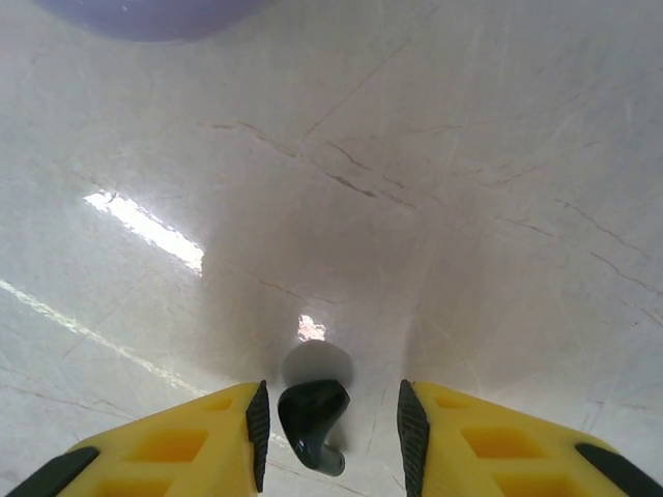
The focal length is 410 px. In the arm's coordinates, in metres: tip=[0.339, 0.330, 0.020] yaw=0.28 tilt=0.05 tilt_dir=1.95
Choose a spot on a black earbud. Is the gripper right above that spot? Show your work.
Black earbud: pixel (314, 412)
Where the gripper would land: (333, 403)
Error right in the picture ≈ -0.004 m
Error up in the picture ≈ 0.000 m
Picture right, in the arm's axes = (cos(yaw), sin(yaw)) = (cos(0.28), sin(0.28)) = (0.961, 0.276)
Picture up, in the arm's axes = (-sin(yaw), cos(yaw)) = (-0.276, 0.961)
Move = error right × picture right + error up × picture up = -0.004 × (0.961, 0.276) + 0.000 × (-0.276, 0.961) = (-0.004, -0.001) m
Goal = tip + move = (0.339, 0.330) + (-0.004, -0.001) = (0.335, 0.329) m
Length of the move = √((-0.004)² + (-0.001)²) = 0.004 m
Lined up (within 0.02 m)? 0.004 < 0.02, so yes
